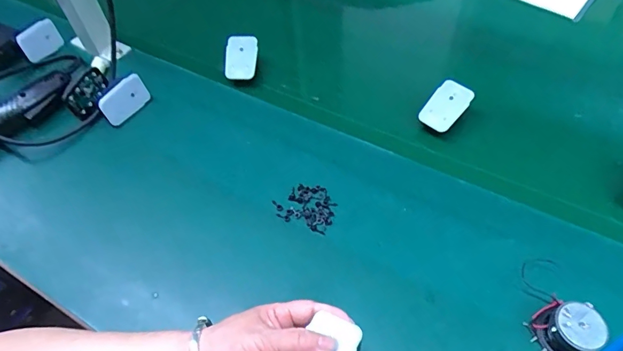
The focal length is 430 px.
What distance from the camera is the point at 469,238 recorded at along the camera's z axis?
47.2 centimetres

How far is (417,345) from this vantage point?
41.0 cm

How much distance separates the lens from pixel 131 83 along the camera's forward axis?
0.57 meters

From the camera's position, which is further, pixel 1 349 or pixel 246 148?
pixel 246 148

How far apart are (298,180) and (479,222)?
0.21m

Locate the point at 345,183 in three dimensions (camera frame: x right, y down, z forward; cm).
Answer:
(4.1, 0.9, 51.4)

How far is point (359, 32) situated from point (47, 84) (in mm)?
901

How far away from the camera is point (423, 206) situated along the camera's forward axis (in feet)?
1.61

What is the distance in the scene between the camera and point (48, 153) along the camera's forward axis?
0.56 metres

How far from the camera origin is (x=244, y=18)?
3.490ft

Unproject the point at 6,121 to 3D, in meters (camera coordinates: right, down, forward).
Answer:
(-0.411, -0.073, 0.577)

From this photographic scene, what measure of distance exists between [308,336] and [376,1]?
40.66 inches

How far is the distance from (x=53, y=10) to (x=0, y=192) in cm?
37.3

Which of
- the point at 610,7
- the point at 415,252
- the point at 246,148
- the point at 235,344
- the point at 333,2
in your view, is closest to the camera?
the point at 235,344

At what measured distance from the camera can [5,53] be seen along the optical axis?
2.102ft

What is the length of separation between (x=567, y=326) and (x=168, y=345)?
34.3 centimetres

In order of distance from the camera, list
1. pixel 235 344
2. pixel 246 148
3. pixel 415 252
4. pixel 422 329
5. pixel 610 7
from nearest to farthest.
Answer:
pixel 235 344, pixel 422 329, pixel 415 252, pixel 246 148, pixel 610 7

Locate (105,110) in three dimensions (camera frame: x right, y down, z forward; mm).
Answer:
(-269, -85, 561)

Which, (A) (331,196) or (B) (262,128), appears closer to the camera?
(A) (331,196)

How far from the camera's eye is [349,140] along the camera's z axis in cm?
54.4

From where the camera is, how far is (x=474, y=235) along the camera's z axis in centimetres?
47.5

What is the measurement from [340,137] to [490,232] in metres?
0.21

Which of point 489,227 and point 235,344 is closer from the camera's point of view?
point 235,344
